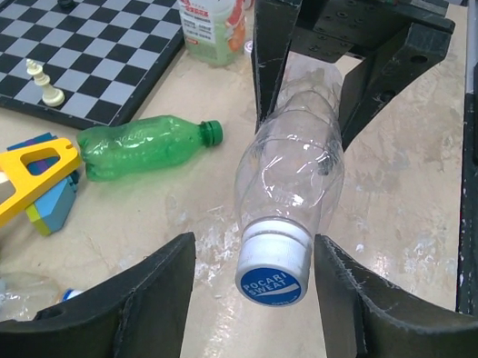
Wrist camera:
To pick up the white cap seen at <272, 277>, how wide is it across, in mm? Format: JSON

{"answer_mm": 28}

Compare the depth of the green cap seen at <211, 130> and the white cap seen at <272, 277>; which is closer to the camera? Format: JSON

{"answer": "white cap"}

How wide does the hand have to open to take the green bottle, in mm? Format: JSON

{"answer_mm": 58}

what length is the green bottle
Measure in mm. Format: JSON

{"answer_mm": 158}

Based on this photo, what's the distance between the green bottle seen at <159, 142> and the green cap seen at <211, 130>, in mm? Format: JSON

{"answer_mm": 66}

